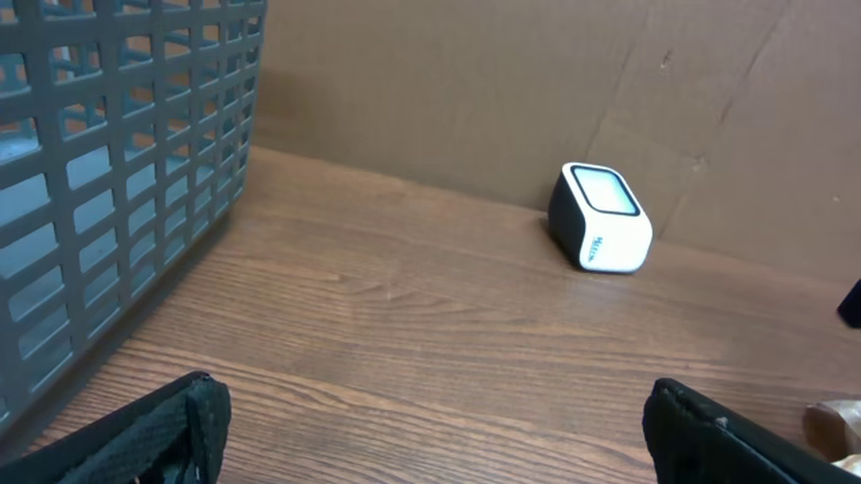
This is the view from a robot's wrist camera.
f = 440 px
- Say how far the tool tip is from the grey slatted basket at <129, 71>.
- 21.2 cm
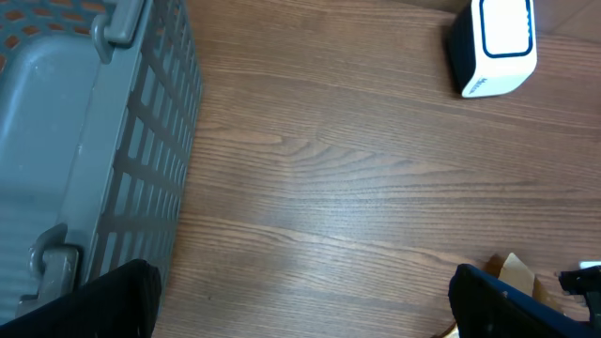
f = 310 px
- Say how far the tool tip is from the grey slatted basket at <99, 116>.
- 13.3 cm
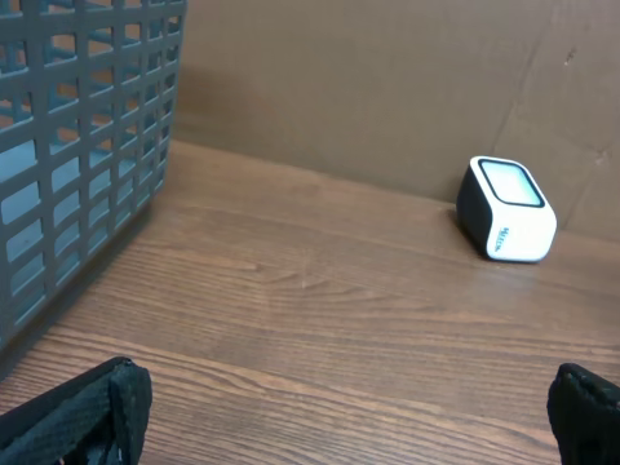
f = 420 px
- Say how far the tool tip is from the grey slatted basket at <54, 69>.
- 21.2 cm
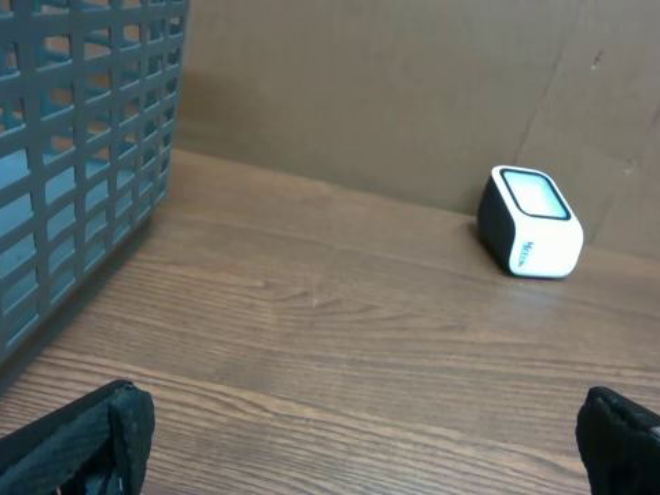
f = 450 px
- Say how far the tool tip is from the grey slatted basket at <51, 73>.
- 21.4 cm
